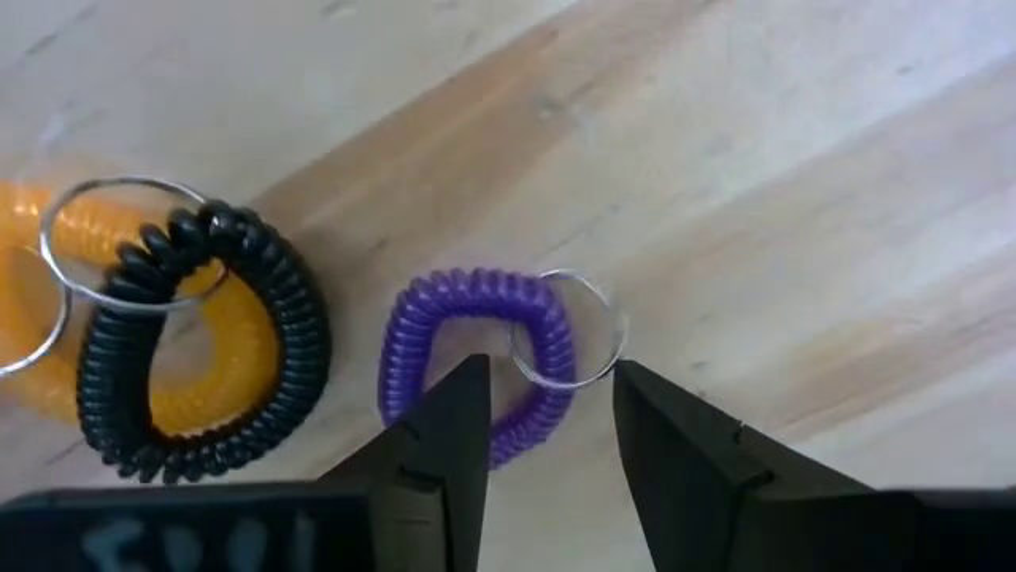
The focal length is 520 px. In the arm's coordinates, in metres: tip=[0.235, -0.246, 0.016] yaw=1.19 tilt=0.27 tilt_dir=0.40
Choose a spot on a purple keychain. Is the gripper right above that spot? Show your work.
Purple keychain: at (550, 345)
Spot straight below the gripper: (559, 380)
Error right in the picture ≈ -0.002 m
Error up in the picture ≈ 0.011 m
Picture right, in the arm's axes = (cos(yaw), sin(yaw)) = (cos(1.19), sin(1.19)) = (0.372, 0.928)
Picture up, in the arm's axes = (-sin(yaw), cos(yaw)) = (-0.928, 0.372)
Move = error right × picture right + error up × picture up = -0.002 × (0.372, 0.928) + 0.011 × (-0.928, 0.372) = (-0.011, 0.002) m
New position = tip + move = (0.235, -0.246) + (-0.011, 0.002) = (0.224, -0.244) m
Length of the move = √((-0.011)² + 0.002²) = 0.011 m
Lined up (within 0.02 m)? 0.011 < 0.02, so yes
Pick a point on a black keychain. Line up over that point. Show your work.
Black keychain: at (200, 343)
Spot straight below the gripper: (559, 380)
Error right in the picture ≈ -0.070 m
Error up in the picture ≈ 0.013 m
Picture right, in the arm's axes = (cos(yaw), sin(yaw)) = (cos(1.19), sin(1.19)) = (0.372, 0.928)
Picture up, in the arm's axes = (-sin(yaw), cos(yaw)) = (-0.928, 0.372)
Move = error right × picture right + error up × picture up = -0.070 × (0.372, 0.928) + 0.013 × (-0.928, 0.372) = (-0.038, -0.060) m
New position = tip + move = (0.235, -0.246) + (-0.038, -0.060) = (0.197, -0.306) m
Length of the move = √((-0.038)² + (-0.060)²) = 0.071 m
Already lined up (within 0.02 m)? 0.071 ≥ 0.02, so no
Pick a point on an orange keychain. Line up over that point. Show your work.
Orange keychain: at (32, 323)
Spot straight below the gripper: (559, 380)
Error right in the picture ≈ -0.097 m
Error up in the picture ≈ 0.021 m
Picture right, in the arm's axes = (cos(yaw), sin(yaw)) = (cos(1.19), sin(1.19)) = (0.372, 0.928)
Picture up, in the arm's axes = (-sin(yaw), cos(yaw)) = (-0.928, 0.372)
Move = error right × picture right + error up × picture up = -0.097 × (0.372, 0.928) + 0.021 × (-0.928, 0.372) = (-0.056, -0.082) m
New position = tip + move = (0.235, -0.246) + (-0.056, -0.082) = (0.179, -0.328) m
Length of the move = √((-0.056)² + (-0.082)²) = 0.099 m
Already lined up (within 0.02 m)? 0.099 ≥ 0.02, so no
